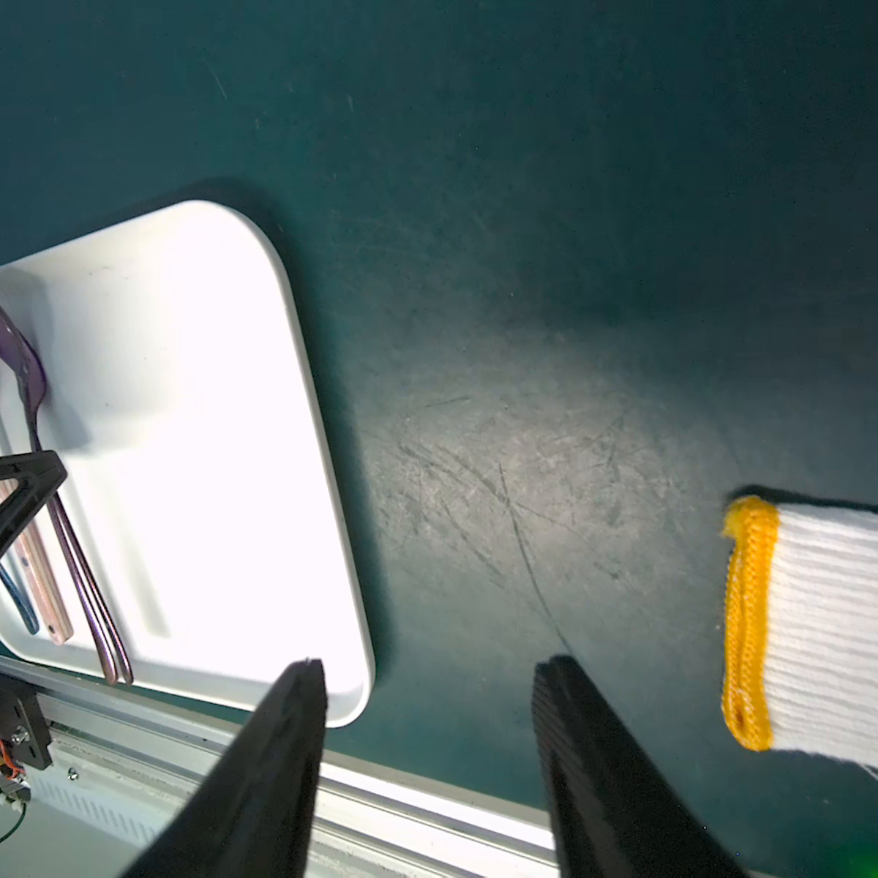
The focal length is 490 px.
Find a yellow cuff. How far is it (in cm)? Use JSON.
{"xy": [749, 522], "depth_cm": 14.5}
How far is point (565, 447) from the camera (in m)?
0.168
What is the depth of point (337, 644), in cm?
22.9
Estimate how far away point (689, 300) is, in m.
0.143
